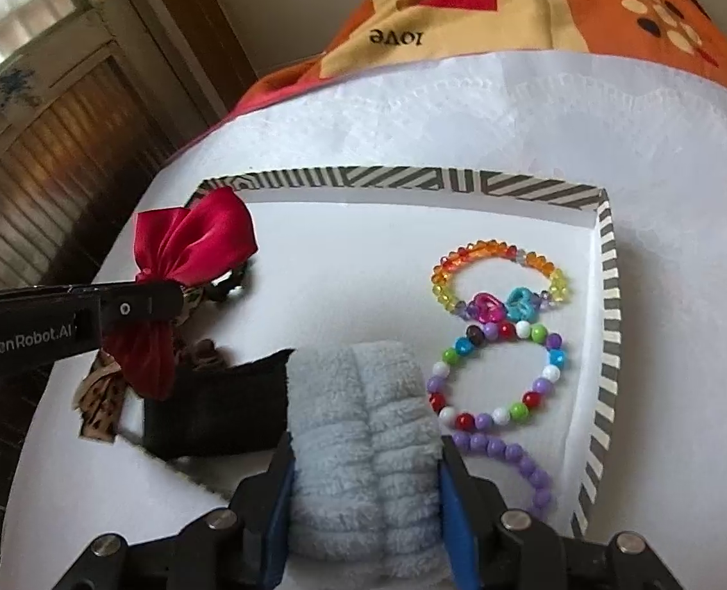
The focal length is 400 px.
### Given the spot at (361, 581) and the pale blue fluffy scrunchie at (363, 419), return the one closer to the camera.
The spot at (361, 581)

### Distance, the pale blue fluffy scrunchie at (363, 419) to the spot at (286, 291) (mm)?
179 mm

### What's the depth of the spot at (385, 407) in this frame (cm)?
11 cm

